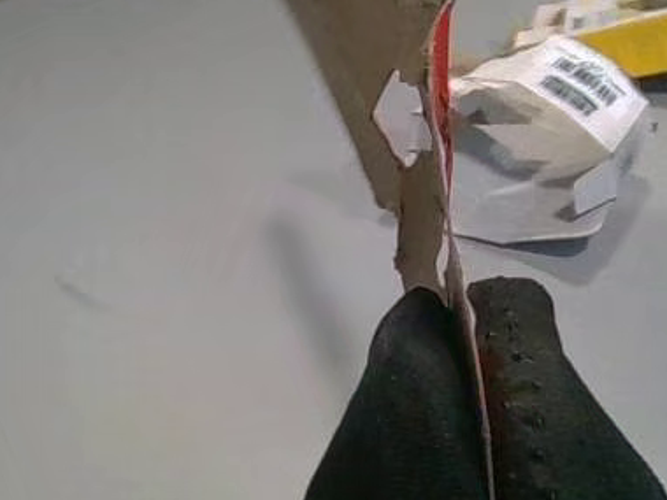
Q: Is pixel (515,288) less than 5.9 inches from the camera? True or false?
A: true
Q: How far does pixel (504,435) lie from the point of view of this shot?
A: Depth: 2.6 inches.
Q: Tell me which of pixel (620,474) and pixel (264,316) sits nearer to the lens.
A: It looks like pixel (620,474) is nearer.
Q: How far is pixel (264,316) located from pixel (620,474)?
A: Roughly 8.1 inches.
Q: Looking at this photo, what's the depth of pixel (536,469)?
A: 2.4 inches.
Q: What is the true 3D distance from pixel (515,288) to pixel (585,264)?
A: I'd say 8.0 inches.
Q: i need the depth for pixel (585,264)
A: About 10.8 inches from the camera.
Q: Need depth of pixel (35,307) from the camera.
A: Somewhere near 10.8 inches.
